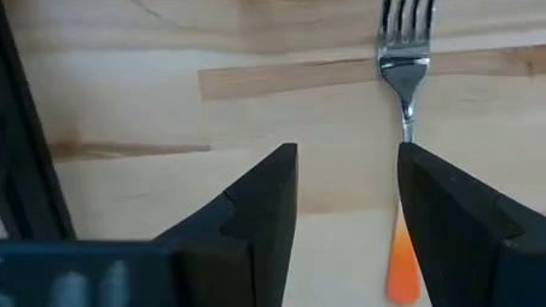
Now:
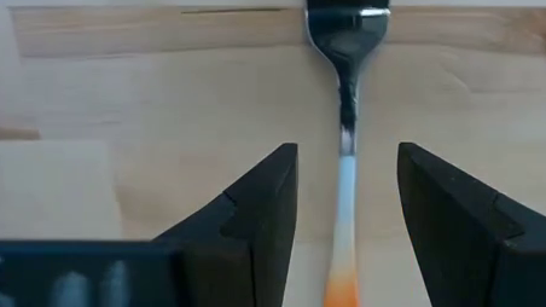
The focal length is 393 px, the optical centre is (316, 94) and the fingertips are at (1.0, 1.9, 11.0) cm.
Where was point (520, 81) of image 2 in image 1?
[514, 92]
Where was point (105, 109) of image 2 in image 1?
[252, 128]
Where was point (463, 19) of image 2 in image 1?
[475, 57]
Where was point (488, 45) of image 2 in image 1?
[492, 71]
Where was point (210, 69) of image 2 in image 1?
[319, 99]
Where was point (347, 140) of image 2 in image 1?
[407, 137]
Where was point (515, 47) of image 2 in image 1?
[509, 72]
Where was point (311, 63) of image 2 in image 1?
[382, 91]
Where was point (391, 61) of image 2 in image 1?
[433, 86]
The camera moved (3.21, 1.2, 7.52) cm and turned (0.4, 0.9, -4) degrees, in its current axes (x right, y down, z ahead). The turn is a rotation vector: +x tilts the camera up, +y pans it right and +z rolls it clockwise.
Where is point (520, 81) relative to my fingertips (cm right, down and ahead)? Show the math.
In image 1: (514, 92)
Lens distortion: small
With the camera's turn undone = (514, 92) rotated by (-0.4, -0.9, 4) degrees = (506, 108)
Disparity in y = 108 - 81 = 27 px
Pixels from centre = 108 - 94 = 14 px
Depth = (focal length * move down - pixels from centre * move ahead) / disparity = (393 * 1.2 - 14 * 7.52) / 27 = (471.6 - 105.28) / 27 = 366.32 / 27 = 13.6 cm
Right of the camera = (x - centre x) * depth / focal length = (520 - 316) * 13.6 / 393 = 7.1 cm
Down from the camera = (y - centre y) * depth / focal length = (81 - 94) * 13.6 / 393 = -0.4 cm
Offset = (right, down, depth) - fingertips = (7.1, -0.4, 13.6) - (1.0, 1.9, 11.0) = (6.1, -2.3, 2.6) cm
Would the fingertips close on that exact spot? no
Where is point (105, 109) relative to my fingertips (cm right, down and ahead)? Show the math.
In image 1: (252, 128)
Lens distortion: small
With the camera's turn undone = (252, 128) rotated by (-0.4, -0.9, 4) degrees = (243, 126)
Disparity in x = 243 - 105 = 138 px
Pixels from centre = 243 - 316 = -73 px
Depth = (focal length * move right - pixels from centre * move ahead) / disparity = (393 * 3.21 - (-73) * 7.52) / 138 = (1261.53 - (-548.96)) / 138 = 1810.49 / 138 = 13.1 cm
Right of the camera = (x - centre x) * depth / focal length = (105 - 316) * 13.1 / 393 = -7.0 cm
Down from the camera = (y - centre y) * depth / focal length = (109 - 94) * 13.1 / 393 = 0.5 cm
Offset = (right, down, depth) - fingertips = (-7.0, 0.5, 13.1) - (1.0, 1.9, 11.0) = (-8.0, -1.4, 2.1) cm
Would the fingertips close on that exact spot? no
